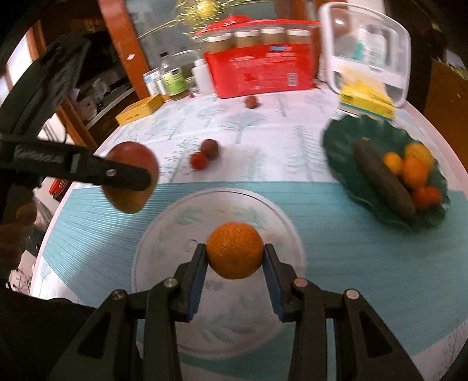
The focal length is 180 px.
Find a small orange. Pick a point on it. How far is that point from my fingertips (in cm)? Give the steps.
Where the fingertips would meet: at (236, 251), depth ≈ 12.9 cm
Small orange: at (235, 250), depth ≈ 10.6 cm
Ahead = object depth - fingertip depth = 10.6 - 12.9 = -2.3 cm
Right of the fingertips ≈ -0.1 cm
Down from the fingertips ≈ -0.7 cm
Total distance = sqrt(ahead^2 + right^2 + down^2) = sqrt((-2.3)^2 + (-0.1)^2 + (-0.7)^2) = 2.4 cm
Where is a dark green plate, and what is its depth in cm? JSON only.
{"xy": [345, 146], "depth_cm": 23.0}
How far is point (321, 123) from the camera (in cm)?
29.4
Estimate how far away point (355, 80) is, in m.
0.25
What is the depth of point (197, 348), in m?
0.13
